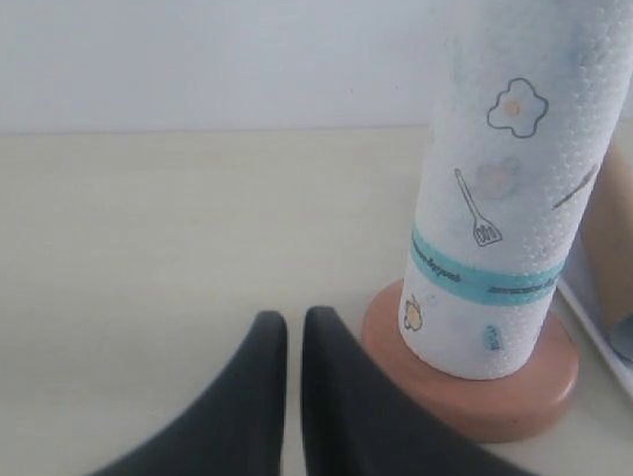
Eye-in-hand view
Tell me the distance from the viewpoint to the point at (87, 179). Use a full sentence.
The camera is separated from the point at (87, 179) by 56.7 centimetres.
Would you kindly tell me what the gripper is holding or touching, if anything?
Nothing
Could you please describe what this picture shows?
A patterned paper towel roll stands on a round reddish-brown base on a pale surface, with two dark, blurry gripper fingers in the foreground.
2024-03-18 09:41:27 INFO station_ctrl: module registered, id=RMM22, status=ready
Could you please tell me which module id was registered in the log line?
The registered module id is RMM22.
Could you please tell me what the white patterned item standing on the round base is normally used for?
Wiping up spills
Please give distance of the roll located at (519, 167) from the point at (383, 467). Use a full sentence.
Measured point to point, the roll located at (519, 167) and the point at (383, 467) are 19.5 centimetres apart.
